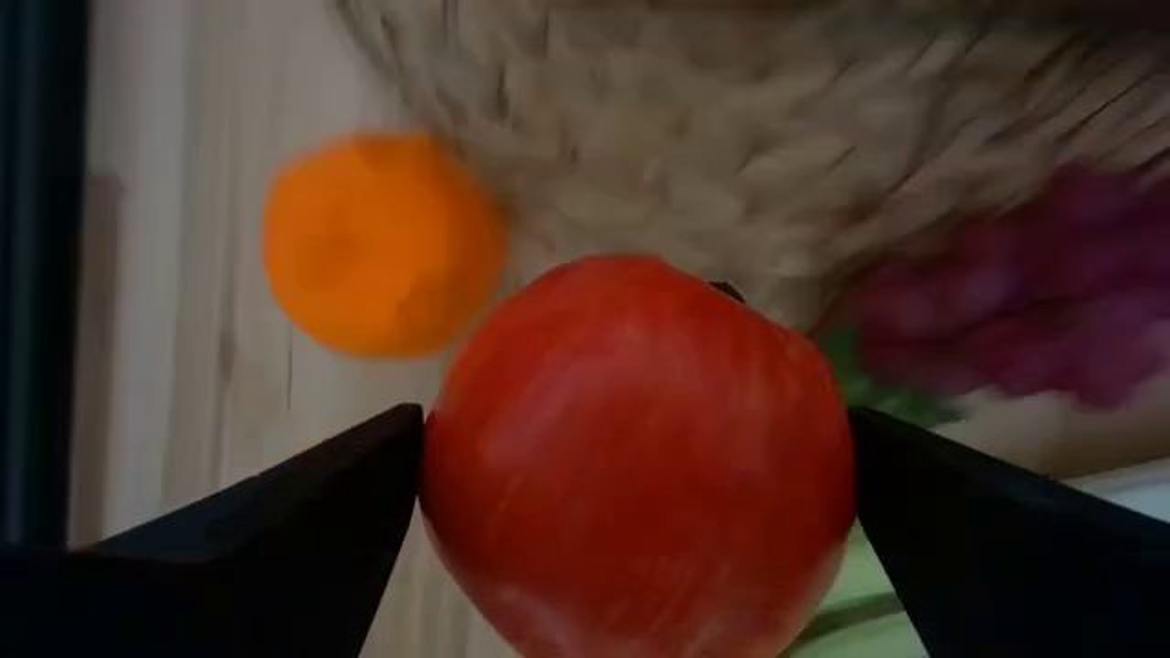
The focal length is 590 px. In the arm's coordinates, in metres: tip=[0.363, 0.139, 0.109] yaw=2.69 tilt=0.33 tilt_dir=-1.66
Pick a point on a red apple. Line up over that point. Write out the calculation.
Red apple: at (638, 456)
Where the gripper would land: (643, 437)
Offset right in the image ≈ 0.001 m
Offset up in the image ≈ 0.005 m, after correcting for the viewing angle (in raw pixels, the point is below the landing spot)
Image right, in the arm's axes = (cos(yaw), sin(yaw)) = (cos(2.69), sin(2.69)) = (-0.900, 0.436)
Image up, in the arm's axes = (-sin(yaw), cos(yaw)) = (-0.436, -0.900)
Move = offset right × image right + offset up × image up = 0.001 × (-0.900, 0.436) + 0.005 × (-0.436, -0.900) = (-0.003, -0.004) m
Goal = tip + move = (0.363, 0.139) + (-0.003, -0.004) = (0.360, 0.135) m
Distance to move = √((-0.003)² + (-0.004)²) = 0.005 m
Lined up before moving (within 0.02 m)? 0.005 < 0.02, so yes
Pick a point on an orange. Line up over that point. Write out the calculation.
Orange: at (381, 245)
Where the gripper would land: (643, 437)
Offset right in the image ≈ -0.074 m
Offset up in the image ≈ 0.042 m
Image right, in the arm's axes = (cos(yaw), sin(yaw)) = (cos(2.69), sin(2.69)) = (-0.900, 0.436)
Image up, in the arm's axes = (-sin(yaw), cos(yaw)) = (-0.436, -0.900)
Move = offset right × image right + offset up × image up = -0.074 × (-0.900, 0.436) + 0.042 × (-0.436, -0.900) = (0.048, -0.070) m
Goal = tip + move = (0.363, 0.139) + (0.048, -0.070) = (0.411, 0.069) m
Distance to move = √(0.048² + (-0.070)²) = 0.085 m
Lined up before moving (within 0.02 m)? 0.085 ≥ 0.02, so no
